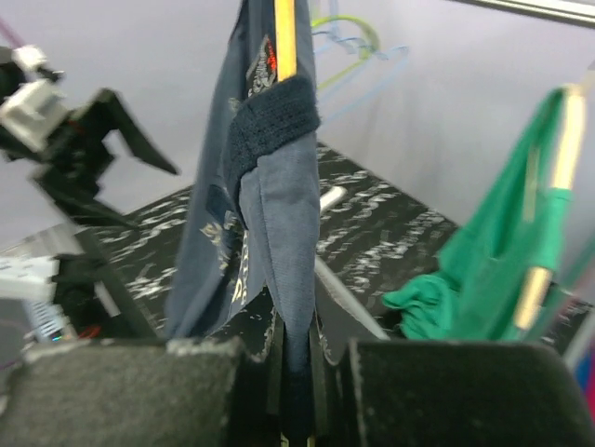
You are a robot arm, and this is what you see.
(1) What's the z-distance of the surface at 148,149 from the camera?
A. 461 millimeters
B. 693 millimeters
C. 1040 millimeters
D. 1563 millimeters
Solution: A
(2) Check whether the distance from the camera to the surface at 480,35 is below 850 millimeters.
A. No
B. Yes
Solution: B
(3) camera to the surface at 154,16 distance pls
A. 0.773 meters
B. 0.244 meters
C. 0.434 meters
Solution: A
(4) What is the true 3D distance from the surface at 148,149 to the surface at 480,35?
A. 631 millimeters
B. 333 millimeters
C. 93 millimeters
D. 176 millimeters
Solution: A
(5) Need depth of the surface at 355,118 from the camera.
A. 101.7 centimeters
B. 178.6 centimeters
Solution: A
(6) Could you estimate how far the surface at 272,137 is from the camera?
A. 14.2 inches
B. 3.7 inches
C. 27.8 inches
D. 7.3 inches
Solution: B
